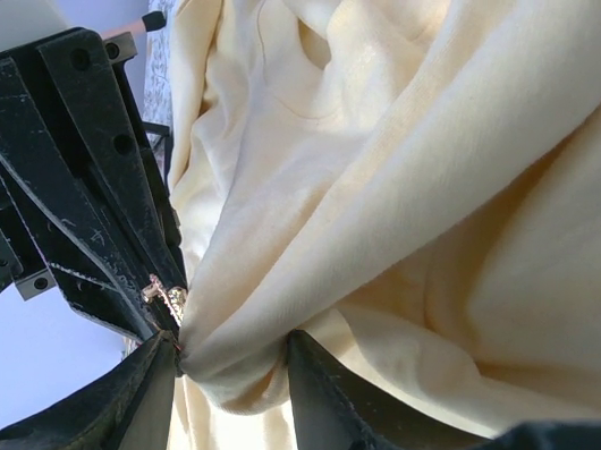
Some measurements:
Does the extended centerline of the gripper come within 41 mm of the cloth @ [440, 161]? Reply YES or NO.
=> NO
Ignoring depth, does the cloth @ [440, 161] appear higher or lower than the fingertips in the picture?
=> higher
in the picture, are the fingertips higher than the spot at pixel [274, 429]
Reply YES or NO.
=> YES
